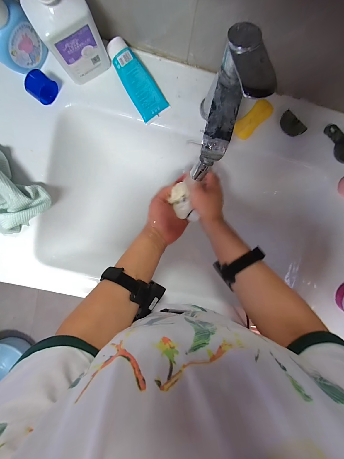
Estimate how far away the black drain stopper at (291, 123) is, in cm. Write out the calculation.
Edges: (283, 113), (303, 133)
Physical span ≈ 6.0 cm
Span in pixels = √((303 − 283)² + (133 − 113)²) = 28 px
Focal length ≈ 200 px
Depth = focal length × physical span / span in pixels = 200 × 6.0 / 28 = 42.9 cm
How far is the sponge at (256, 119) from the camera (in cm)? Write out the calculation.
Edges: (269, 102), (236, 136)
Physical span ≈ 9.9 cm
Span in pixels = √((269 − 236)² + (136 − 102)²) = 47 px
Depth = focal length × physical span / span in pixels = 200 × 9.9 / 47 = 42.1 cm
